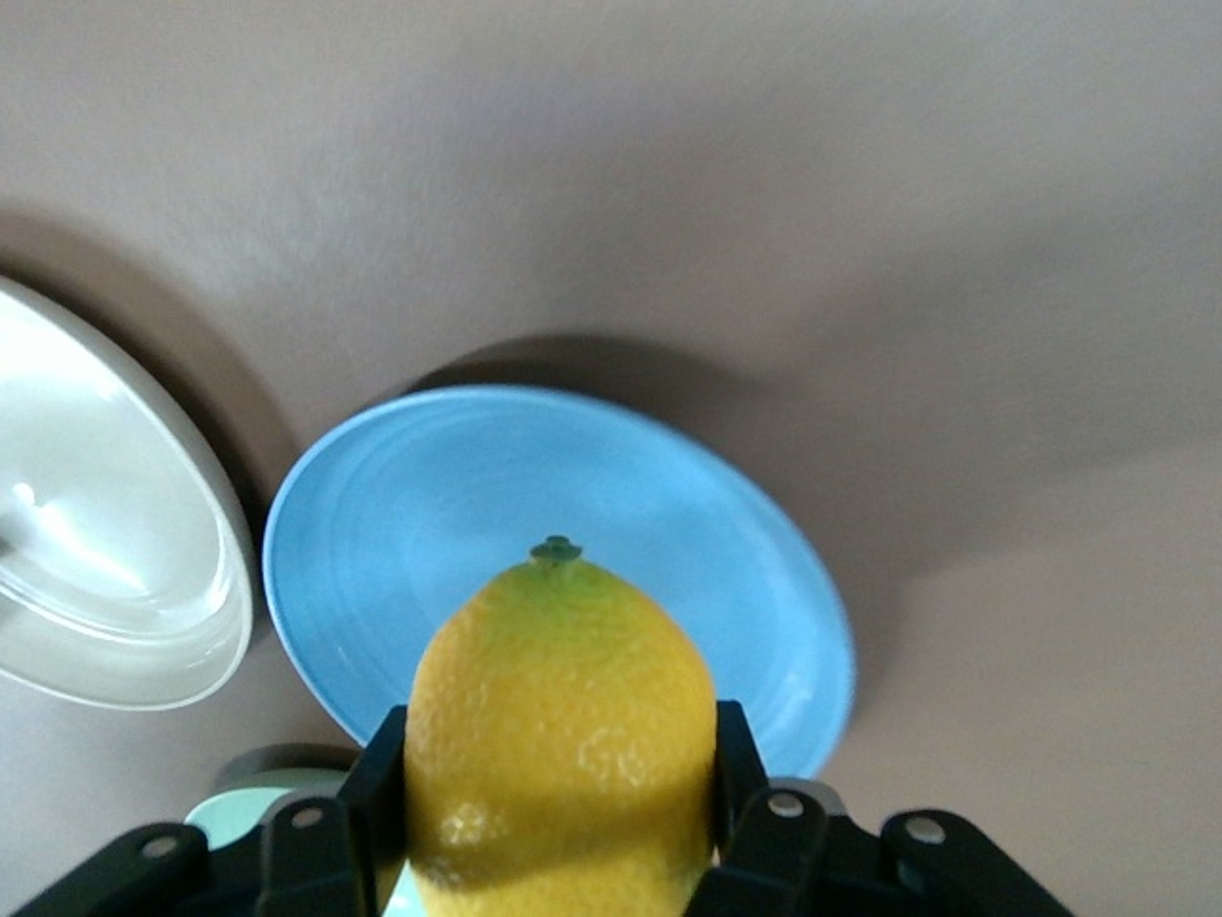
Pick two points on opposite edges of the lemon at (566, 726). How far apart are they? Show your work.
True size: about 5.5 cm
Opposite edges: (407, 726), (715, 726)
Apparent size = 715 - 407 = 308 px
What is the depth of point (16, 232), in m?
0.25
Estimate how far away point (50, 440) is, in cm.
28.4
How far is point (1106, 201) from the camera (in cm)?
17.3
